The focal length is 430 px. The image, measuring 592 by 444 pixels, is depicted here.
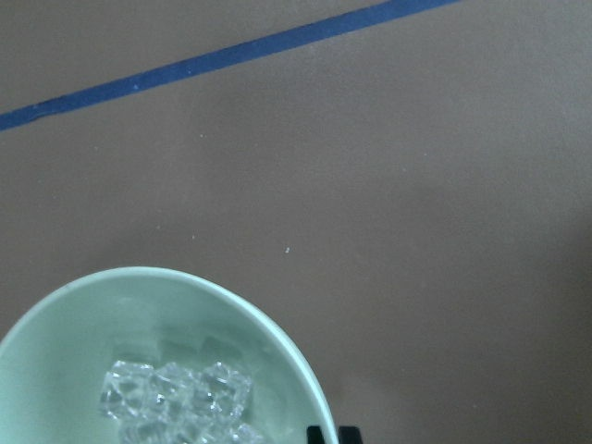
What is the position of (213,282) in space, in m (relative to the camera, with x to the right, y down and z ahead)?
(-0.041, 0.030, 0.210)

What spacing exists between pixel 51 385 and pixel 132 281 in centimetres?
6.0

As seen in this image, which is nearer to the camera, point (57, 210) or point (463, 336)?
point (463, 336)

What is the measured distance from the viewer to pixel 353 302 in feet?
0.652

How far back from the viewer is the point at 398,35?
20.8cm

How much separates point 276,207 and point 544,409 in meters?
0.147

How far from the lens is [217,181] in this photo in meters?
0.215

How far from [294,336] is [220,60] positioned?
14.4 cm

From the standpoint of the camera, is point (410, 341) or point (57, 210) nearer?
point (410, 341)

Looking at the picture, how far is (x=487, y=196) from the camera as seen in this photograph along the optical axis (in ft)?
0.637

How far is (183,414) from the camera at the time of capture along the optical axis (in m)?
0.190

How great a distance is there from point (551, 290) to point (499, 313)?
24mm

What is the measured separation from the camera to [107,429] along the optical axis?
0.639 feet

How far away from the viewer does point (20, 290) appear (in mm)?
227

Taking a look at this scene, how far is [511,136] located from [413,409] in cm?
13.1

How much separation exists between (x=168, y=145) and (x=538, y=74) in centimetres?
18.2

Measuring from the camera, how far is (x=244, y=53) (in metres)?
0.220

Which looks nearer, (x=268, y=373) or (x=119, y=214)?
(x=268, y=373)

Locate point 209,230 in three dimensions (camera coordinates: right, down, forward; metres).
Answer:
(-0.044, 0.005, 0.214)

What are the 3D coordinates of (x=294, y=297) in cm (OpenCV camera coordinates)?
(-0.1, 3.6, 20.3)

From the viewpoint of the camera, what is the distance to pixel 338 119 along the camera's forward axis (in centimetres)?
20.9
